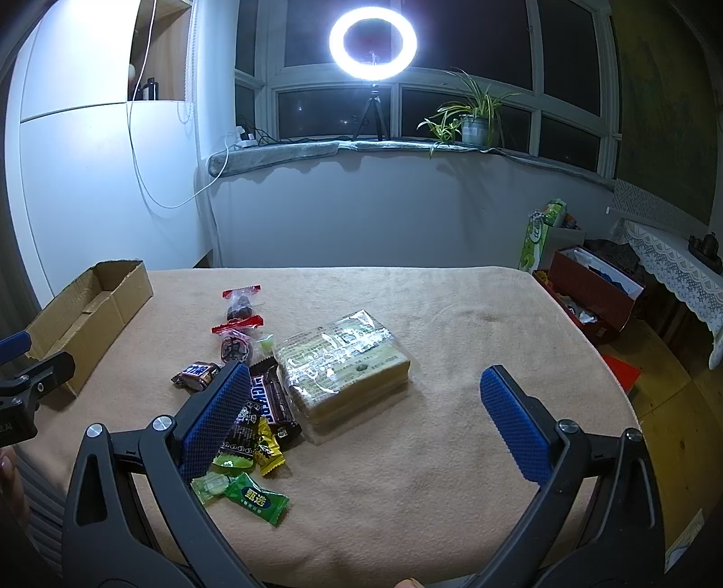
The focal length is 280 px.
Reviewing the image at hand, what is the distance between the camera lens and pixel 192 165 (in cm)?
69.1

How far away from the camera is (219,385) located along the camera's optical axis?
0.278 ft

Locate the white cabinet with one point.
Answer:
(81, 180)

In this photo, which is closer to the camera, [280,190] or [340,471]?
[340,471]

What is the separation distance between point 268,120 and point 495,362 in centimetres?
154.4

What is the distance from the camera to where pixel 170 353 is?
0.28m

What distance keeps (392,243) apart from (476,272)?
0.45 m

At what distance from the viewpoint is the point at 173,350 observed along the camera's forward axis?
279 millimetres

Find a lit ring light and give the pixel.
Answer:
[373,44]

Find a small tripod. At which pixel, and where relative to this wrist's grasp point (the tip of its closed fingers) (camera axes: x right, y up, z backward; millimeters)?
[374,101], offset (37, 599, -587)

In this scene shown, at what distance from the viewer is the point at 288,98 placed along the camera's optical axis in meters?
1.25

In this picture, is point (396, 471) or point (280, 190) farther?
point (280, 190)

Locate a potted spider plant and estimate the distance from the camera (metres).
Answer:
[475,118], 0.651 metres

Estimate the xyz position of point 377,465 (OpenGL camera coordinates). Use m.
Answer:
(0.012, -0.137, -0.182)

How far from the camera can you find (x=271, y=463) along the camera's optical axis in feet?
0.56

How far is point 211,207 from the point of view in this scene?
2.595 feet

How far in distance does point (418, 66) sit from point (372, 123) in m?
0.83

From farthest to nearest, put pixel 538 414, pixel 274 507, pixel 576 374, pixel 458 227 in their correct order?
pixel 458 227, pixel 576 374, pixel 274 507, pixel 538 414

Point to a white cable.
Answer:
[135, 149]

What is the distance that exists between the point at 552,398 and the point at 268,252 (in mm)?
858

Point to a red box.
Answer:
[592,294]

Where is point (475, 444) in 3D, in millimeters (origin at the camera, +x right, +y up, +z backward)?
(93, -131, -191)

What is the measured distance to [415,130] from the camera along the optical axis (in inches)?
52.66
